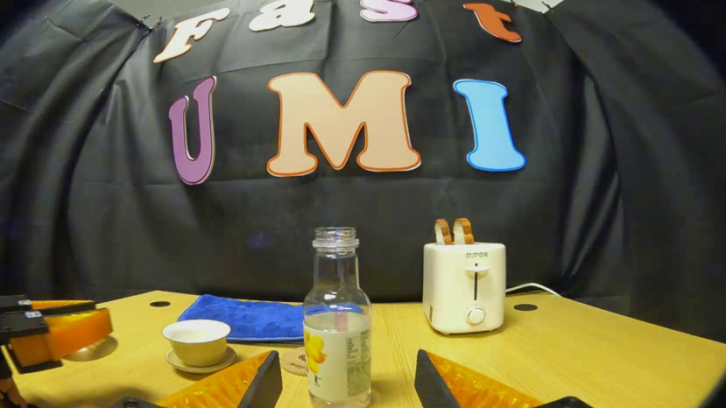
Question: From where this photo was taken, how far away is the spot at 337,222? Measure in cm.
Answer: 64.7 cm

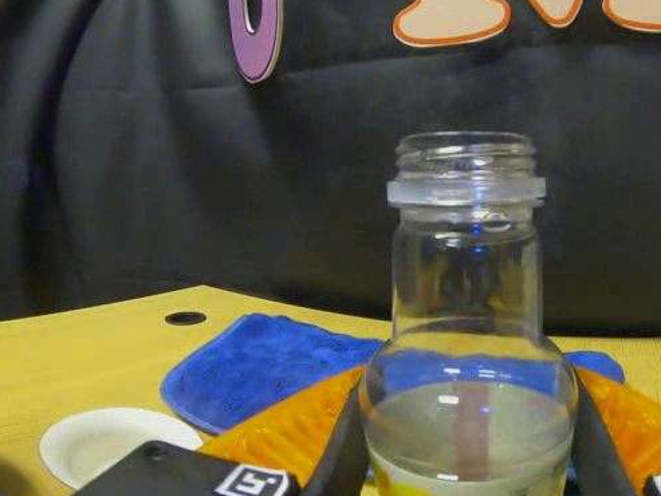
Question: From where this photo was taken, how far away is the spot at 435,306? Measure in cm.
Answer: 10.4 cm

